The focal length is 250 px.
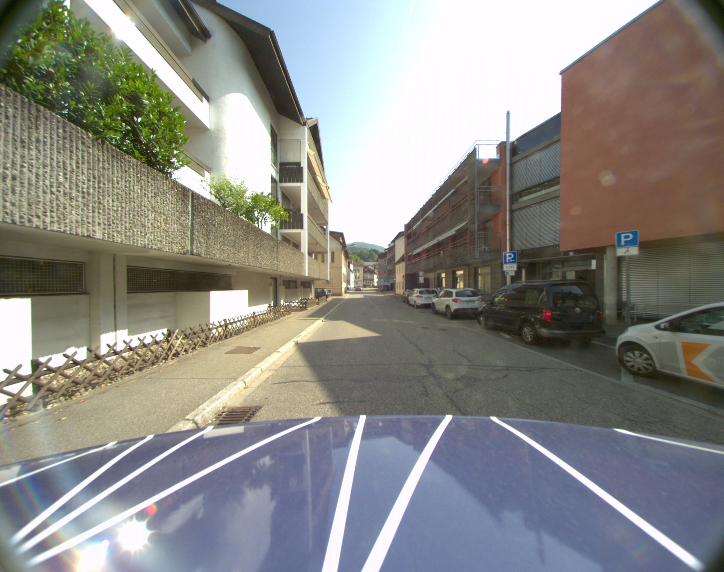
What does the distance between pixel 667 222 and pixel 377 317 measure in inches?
434

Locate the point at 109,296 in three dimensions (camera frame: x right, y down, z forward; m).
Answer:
(-5.02, 0.16, 5.04)

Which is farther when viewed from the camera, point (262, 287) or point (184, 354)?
point (262, 287)

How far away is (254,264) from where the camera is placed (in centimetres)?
811

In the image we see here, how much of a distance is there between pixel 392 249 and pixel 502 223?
44239 mm

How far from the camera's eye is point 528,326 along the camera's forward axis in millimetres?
7582

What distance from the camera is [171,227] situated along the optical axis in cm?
464

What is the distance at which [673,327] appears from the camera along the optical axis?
407 centimetres

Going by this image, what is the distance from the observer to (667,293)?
9.71m

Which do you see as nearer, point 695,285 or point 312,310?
point 695,285

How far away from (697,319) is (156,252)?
28.2ft

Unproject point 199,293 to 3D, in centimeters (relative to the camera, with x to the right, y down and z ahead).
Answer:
(-528, 17, 820)

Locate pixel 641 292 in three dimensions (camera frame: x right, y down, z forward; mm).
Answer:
(11347, 166, 10363)

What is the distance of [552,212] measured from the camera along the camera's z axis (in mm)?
13547

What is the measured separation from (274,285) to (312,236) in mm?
4149

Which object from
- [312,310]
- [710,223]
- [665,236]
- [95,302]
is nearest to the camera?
[95,302]

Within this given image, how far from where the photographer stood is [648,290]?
1016cm

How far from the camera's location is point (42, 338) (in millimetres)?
4063

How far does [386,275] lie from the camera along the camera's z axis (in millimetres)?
77890

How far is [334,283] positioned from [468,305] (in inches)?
1150

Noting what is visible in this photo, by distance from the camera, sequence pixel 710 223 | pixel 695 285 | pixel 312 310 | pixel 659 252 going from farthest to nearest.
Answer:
pixel 312 310 > pixel 659 252 > pixel 695 285 > pixel 710 223

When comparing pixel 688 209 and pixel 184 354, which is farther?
pixel 688 209

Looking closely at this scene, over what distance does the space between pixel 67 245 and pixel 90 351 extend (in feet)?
9.59
